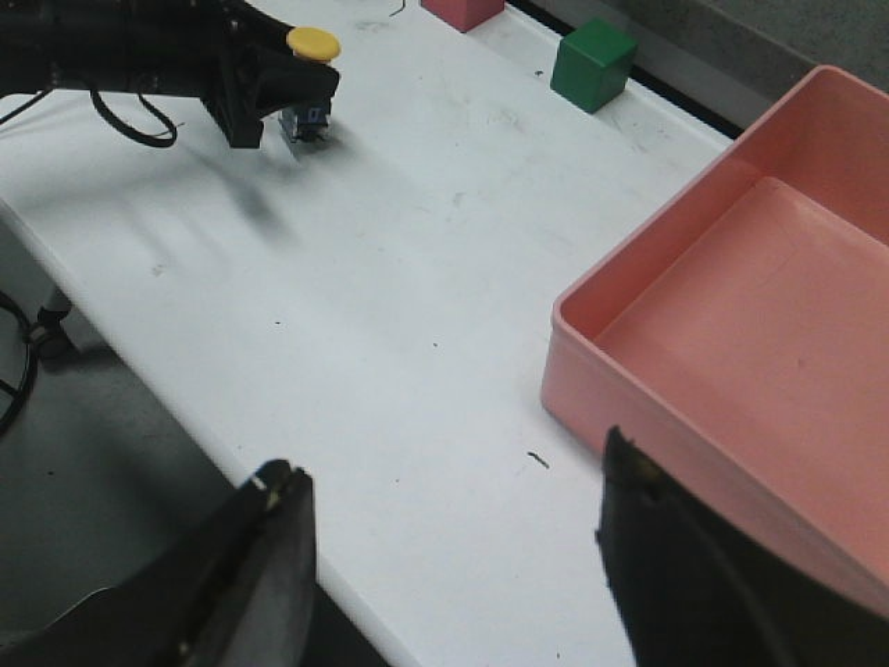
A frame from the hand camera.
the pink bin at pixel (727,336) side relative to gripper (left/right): right
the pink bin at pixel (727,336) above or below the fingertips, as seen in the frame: above
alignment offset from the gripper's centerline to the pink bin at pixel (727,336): right 19 cm, down 11 cm
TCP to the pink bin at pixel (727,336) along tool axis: 34 cm
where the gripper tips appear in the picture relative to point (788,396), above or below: below
